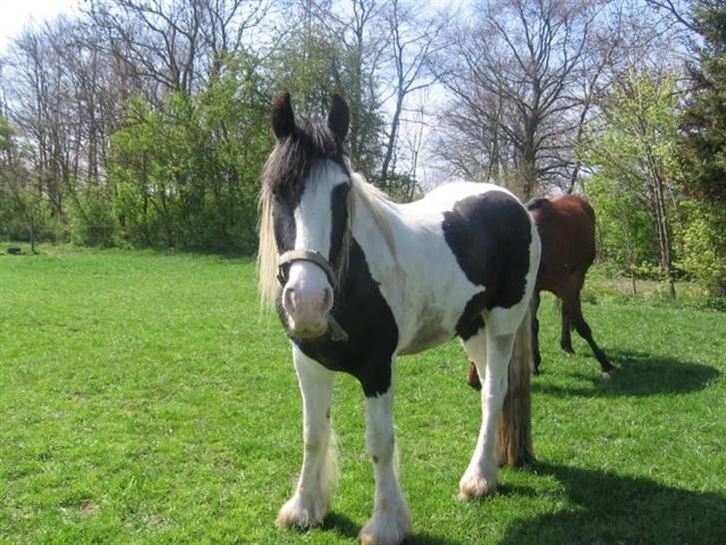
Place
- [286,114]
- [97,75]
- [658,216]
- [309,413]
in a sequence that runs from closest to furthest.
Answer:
1. [286,114]
2. [309,413]
3. [658,216]
4. [97,75]

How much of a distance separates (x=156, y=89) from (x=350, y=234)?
103 feet

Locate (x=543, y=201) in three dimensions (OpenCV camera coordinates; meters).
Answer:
(2.07, -0.82, 6.49)

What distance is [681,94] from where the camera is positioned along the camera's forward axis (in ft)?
41.9

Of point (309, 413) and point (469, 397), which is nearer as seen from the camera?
point (309, 413)

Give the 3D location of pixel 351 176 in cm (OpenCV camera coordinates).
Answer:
(-5, -44, 255)

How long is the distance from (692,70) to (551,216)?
9.18 meters

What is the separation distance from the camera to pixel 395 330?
2.77 meters

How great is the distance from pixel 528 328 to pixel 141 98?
2703 centimetres

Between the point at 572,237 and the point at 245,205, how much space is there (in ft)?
64.6

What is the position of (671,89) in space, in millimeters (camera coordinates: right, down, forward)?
(7300, -4328, 13344)

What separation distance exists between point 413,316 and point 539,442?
2.01 meters

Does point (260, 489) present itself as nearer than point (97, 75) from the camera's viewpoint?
Yes

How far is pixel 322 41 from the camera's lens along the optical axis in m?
24.6

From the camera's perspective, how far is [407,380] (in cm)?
592

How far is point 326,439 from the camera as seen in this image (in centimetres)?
319

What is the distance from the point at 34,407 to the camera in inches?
198

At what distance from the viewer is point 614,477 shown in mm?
3641

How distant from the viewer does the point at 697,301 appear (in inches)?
483

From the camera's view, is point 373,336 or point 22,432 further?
point 22,432

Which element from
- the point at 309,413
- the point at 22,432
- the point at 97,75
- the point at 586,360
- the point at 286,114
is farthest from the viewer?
the point at 97,75

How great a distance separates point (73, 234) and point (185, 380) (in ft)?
82.9

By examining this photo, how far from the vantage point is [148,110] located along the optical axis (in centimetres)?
2650
